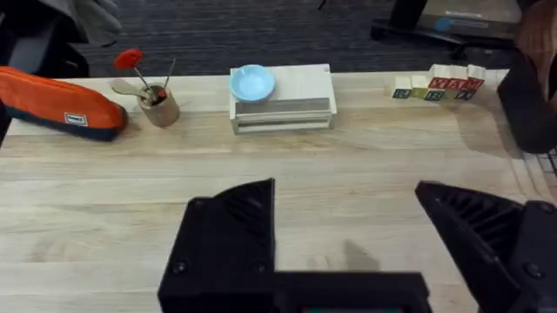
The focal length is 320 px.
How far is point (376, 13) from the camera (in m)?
1.987
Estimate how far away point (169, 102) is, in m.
0.565
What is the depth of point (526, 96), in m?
0.508
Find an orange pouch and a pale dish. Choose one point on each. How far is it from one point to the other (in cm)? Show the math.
Orange pouch: pixel (60, 103), depth ≈ 53.9 cm
Pale dish: pixel (252, 84), depth ≈ 55.9 cm
Offset across the image ≈ 32.8 cm
Depth offset = 55.9 − 53.9 = 2.0 cm
Straight-line distance = √(offset across the image² + depth offset²) = √(32.8² + 2.0²) = 32.9 cm
